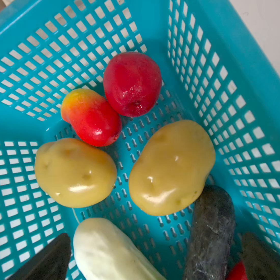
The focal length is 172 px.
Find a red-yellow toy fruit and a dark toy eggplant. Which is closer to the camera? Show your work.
Red-yellow toy fruit: at (91, 117), depth: about 18.2 cm
Dark toy eggplant: at (211, 234), depth: about 14.3 cm
Depths: 14.3 < 18.2
Answer: dark toy eggplant
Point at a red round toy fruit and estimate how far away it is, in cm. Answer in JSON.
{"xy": [132, 84], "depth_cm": 15.8}
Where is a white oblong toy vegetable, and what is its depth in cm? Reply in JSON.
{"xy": [117, 261], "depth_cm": 15.7}
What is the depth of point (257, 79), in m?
0.09
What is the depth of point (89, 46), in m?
0.18
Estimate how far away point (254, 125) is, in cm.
10.8
